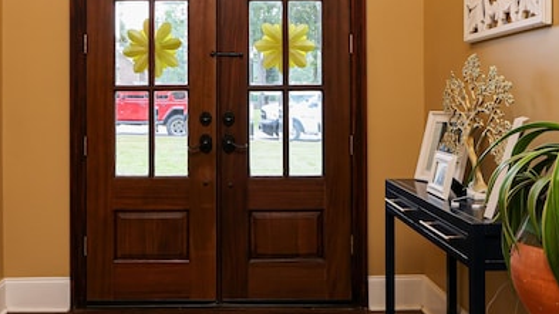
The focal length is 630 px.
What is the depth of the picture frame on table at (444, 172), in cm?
263.8
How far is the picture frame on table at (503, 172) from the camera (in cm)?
215.8
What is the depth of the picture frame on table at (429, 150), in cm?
303.1
